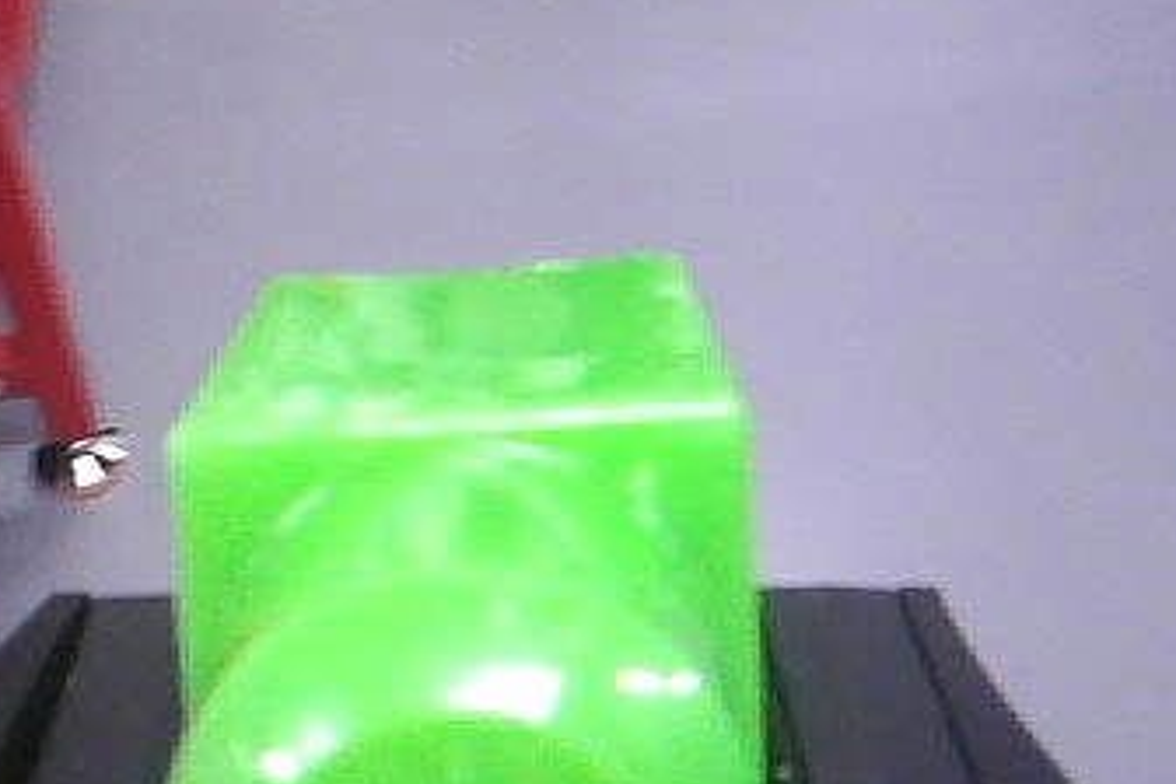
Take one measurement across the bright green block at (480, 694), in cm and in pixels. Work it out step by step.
Actual size ≈ 3.3 cm
Endpoints: (183, 694), (764, 694)
Apparent size = 764 - 183 = 581 px
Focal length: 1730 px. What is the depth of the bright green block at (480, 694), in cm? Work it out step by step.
Distance = focal length · actual size / apparent size = 1730 · 3.3 / 581 = 9.8 cm
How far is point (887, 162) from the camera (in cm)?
176.1
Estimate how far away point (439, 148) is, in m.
1.818
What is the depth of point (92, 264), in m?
1.715
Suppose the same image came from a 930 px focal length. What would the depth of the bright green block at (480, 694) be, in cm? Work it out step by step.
Distance = focal length · actual size / apparent size = 930 · 3.3 / 581 = 5.3 cm
